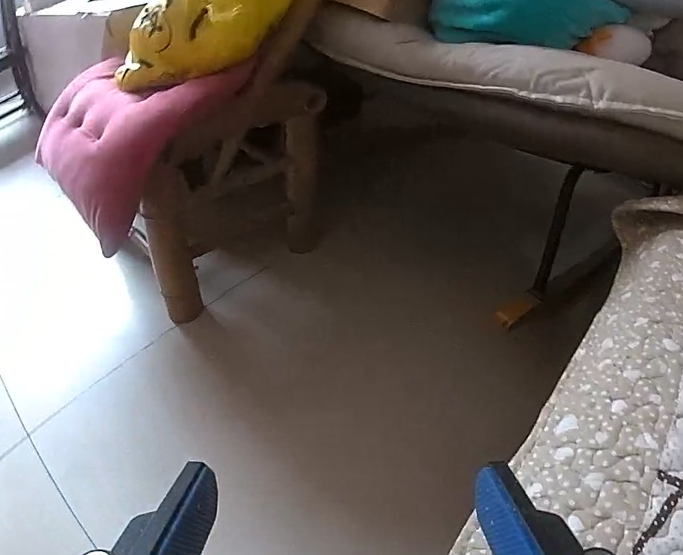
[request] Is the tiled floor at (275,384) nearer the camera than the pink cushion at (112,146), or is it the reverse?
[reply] pink cushion
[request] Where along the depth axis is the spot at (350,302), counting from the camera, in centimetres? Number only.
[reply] 74.5
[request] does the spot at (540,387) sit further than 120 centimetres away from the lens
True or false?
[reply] False.
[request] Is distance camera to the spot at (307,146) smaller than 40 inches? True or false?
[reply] True.
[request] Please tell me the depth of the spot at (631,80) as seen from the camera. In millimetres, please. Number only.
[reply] 377
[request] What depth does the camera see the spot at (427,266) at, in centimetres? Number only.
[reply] 81.9
